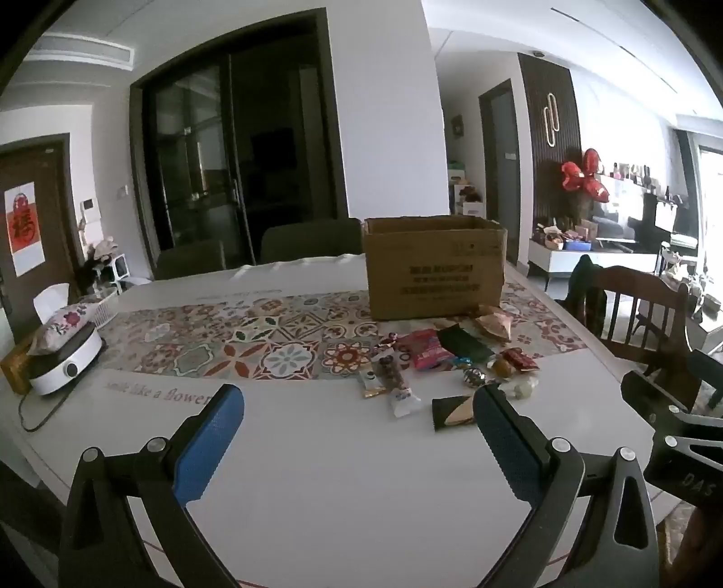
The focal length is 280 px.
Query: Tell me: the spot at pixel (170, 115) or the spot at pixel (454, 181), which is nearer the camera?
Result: spot at pixel (170, 115)
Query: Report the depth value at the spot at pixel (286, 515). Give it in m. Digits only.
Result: 0.18
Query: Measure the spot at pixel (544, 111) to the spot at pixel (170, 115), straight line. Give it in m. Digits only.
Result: 3.08
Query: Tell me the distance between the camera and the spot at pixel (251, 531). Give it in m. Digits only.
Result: 0.17
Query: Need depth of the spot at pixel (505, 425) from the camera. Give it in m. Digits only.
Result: 0.07
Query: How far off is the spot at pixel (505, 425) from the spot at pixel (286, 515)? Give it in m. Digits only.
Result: 0.21
